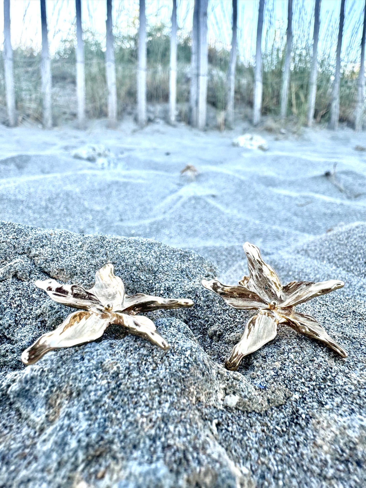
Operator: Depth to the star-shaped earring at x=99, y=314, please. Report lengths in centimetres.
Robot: The star-shaped earring at x=99, y=314 sits about 14.6 centimetres away.
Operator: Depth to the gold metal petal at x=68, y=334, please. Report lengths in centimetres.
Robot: The gold metal petal at x=68, y=334 sits about 13.6 centimetres away.
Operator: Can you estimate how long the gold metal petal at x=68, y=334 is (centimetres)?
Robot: That's around 2.6 centimetres.
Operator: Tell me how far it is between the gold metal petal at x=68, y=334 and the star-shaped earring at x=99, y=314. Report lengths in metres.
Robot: Close to 0.012 metres.
